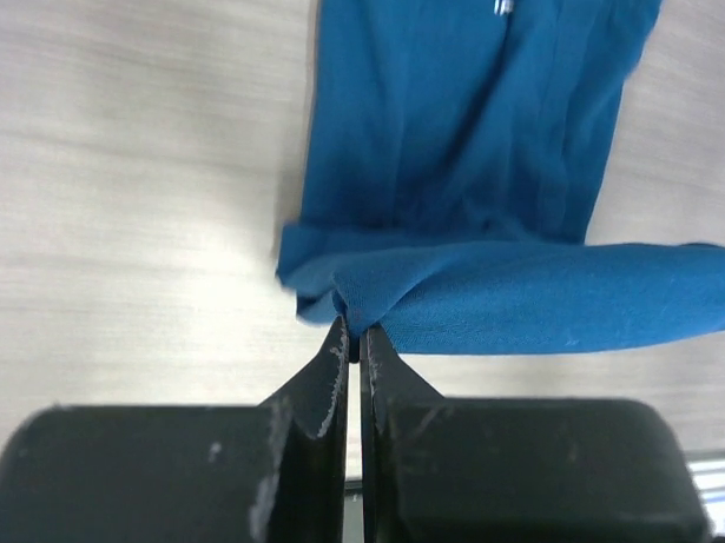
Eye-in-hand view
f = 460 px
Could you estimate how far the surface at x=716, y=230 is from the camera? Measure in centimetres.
41.0 cm
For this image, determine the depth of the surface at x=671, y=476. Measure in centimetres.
3.1 cm
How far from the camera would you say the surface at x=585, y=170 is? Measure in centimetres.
33.6 cm
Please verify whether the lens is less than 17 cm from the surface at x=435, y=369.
no
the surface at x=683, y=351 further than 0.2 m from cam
yes
